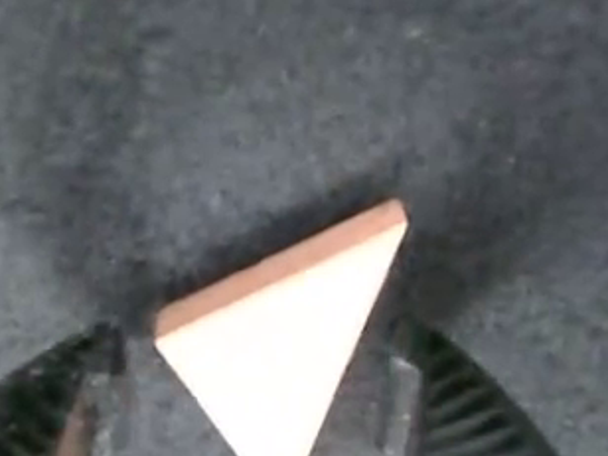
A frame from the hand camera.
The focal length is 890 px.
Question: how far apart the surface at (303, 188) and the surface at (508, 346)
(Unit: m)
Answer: It comes to 0.039 m.

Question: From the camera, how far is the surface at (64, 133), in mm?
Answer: The camera is 106 mm from the surface at (64, 133).

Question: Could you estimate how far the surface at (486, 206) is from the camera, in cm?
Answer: 11.8 cm from the camera.

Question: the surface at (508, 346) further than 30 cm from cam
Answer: no

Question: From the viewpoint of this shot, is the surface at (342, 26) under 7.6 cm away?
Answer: no

